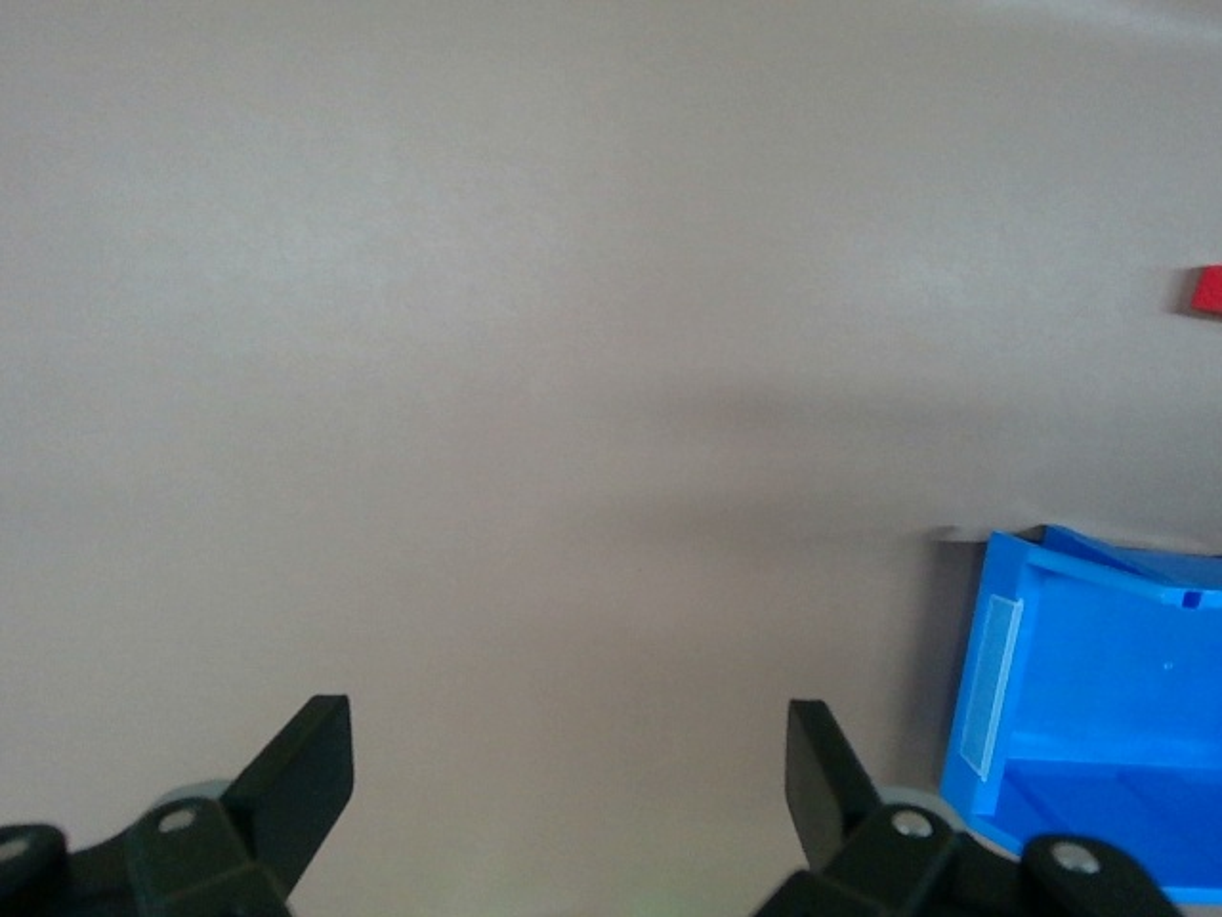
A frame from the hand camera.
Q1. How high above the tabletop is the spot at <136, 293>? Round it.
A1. 0 cm.

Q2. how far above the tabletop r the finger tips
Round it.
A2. 44 cm.

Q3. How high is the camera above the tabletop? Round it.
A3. 58 cm.

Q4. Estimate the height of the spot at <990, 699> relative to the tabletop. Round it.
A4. 5 cm.

